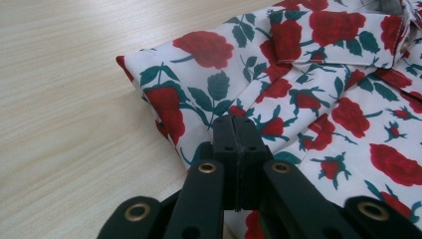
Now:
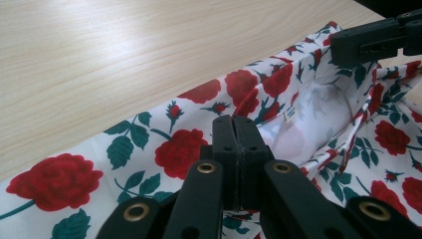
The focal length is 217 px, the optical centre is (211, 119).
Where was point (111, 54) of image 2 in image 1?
out of view
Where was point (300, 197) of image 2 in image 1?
on the gripper
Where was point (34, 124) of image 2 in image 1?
[140, 21]
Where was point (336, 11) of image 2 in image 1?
out of view
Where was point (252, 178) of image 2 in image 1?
on the gripper
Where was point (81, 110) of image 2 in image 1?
[172, 13]
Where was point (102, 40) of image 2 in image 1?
out of view
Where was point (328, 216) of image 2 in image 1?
on the gripper
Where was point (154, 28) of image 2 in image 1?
out of view
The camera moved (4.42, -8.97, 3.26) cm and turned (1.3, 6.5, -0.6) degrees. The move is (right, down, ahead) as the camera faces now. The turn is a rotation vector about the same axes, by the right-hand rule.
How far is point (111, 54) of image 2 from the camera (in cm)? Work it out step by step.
Same point in image 1: out of view, so can't triangulate
Depth by eye ≈ 21.3 cm
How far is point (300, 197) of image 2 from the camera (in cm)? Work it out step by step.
Same point in image 1: it moves with the camera, so can't triangulate
Depth by eye ≈ 5.7 cm
